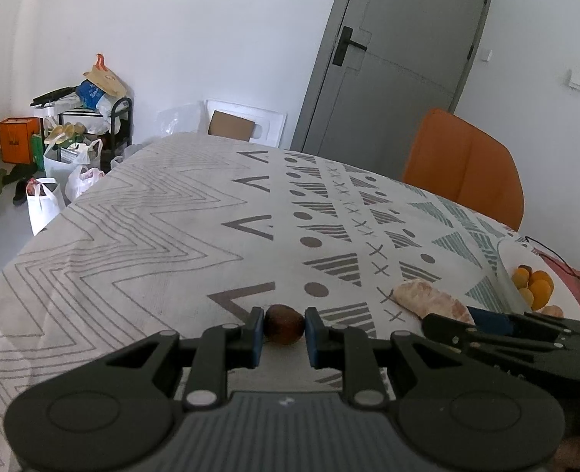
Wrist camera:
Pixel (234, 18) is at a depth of 1.18 m.
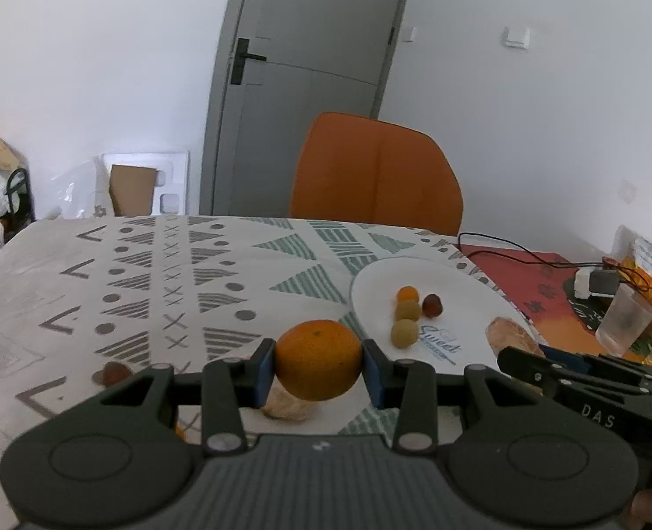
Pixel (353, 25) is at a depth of 1.34 m.
